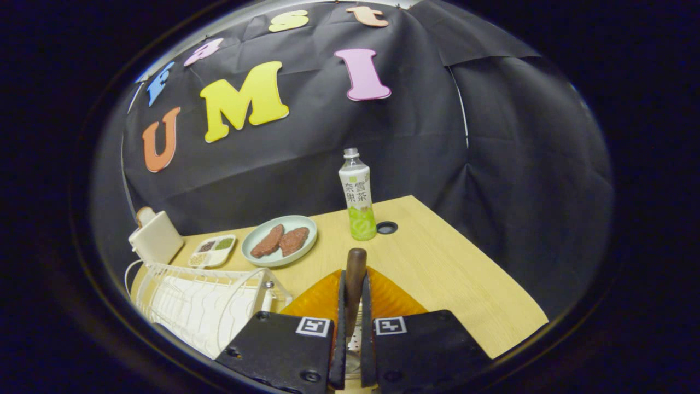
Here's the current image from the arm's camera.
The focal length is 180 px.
Compute the depth of the spot at pixel (382, 148) in camera coordinates. [millimeters] Number only.
Answer:
624
In this image, is the small tray at (213, 250) over 200 mm away from the camera? (Y/N)
Answer:
Y
I want to know how far the spoon at (355, 273) is from the bottle at (358, 200). [millimeters] Number only.
Answer:
248
Work out how far the green dish at (280, 241) is from the camera's viewpoint. [millimeters] Number only.
Answer:
409
From the viewpoint of this shot, is the spoon at (355, 273) under 180 mm away? (Y/N)
Answer:
Y
What's the range from the camera to the bottle at (358, 200)? [millimeters] Number only.
Answer:
359
For the orange plate at (391, 298) and the table at (454, 279), which is farther from the camera?
Answer:
table
